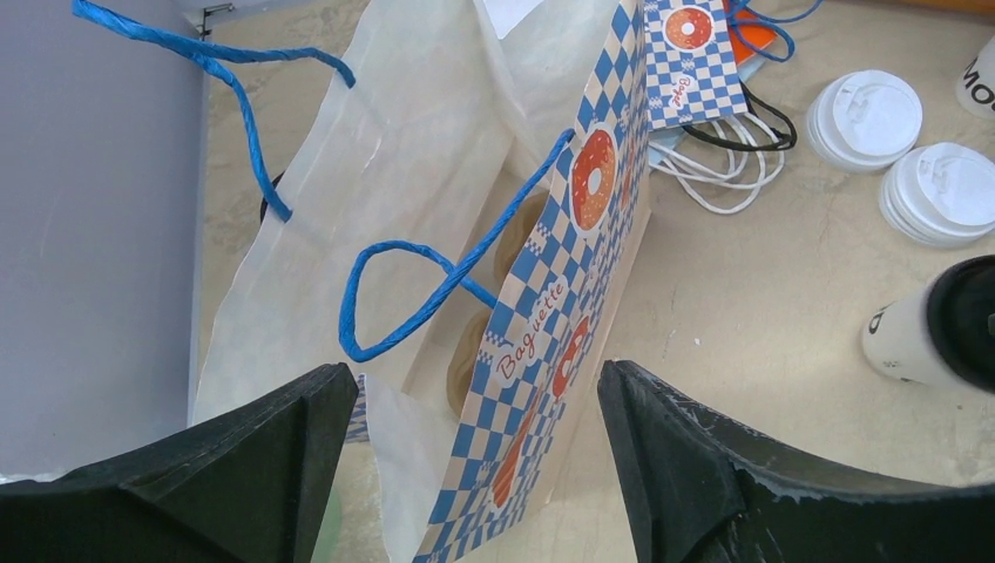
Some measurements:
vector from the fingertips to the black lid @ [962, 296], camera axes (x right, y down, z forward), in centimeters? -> (28.5, -1.9, 15.4)
